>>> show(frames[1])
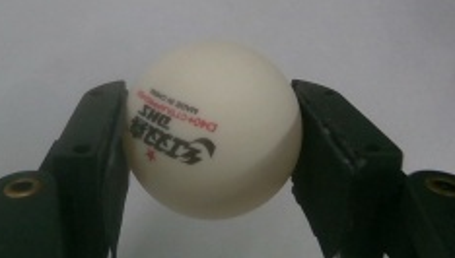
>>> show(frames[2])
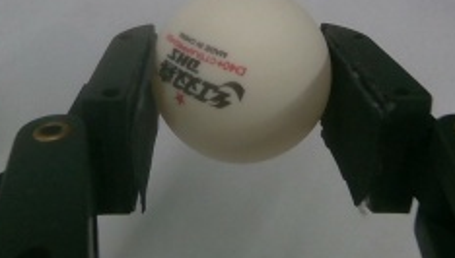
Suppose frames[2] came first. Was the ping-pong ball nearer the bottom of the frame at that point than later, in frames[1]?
no
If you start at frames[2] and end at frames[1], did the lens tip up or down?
up
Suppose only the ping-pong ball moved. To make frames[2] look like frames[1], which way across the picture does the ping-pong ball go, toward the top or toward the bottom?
toward the bottom
